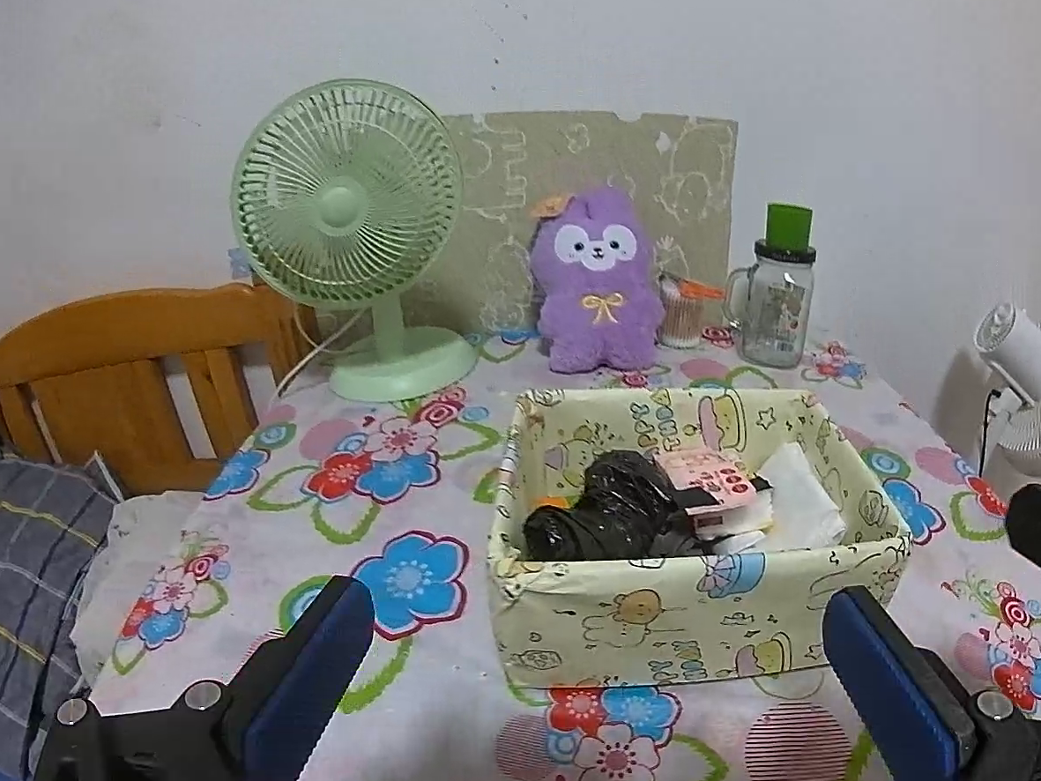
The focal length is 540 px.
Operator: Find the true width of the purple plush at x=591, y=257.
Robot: 12.3 centimetres.
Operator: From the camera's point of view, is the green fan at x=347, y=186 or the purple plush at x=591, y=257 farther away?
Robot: The purple plush.
